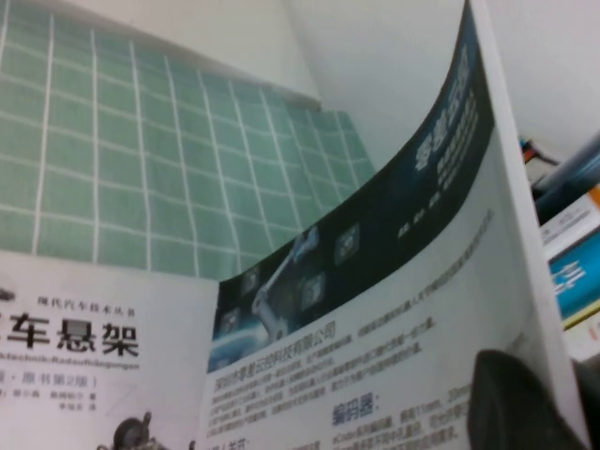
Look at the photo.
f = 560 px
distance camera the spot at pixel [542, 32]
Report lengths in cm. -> Depth: 52.3 centimetres.
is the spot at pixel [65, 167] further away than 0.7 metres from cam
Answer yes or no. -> No.
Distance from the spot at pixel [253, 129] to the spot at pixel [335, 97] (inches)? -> It's about 7.1 inches.
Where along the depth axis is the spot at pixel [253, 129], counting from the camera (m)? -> The spot at pixel [253, 129] sits about 0.595 metres away.
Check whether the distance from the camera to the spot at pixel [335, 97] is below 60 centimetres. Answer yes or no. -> No.
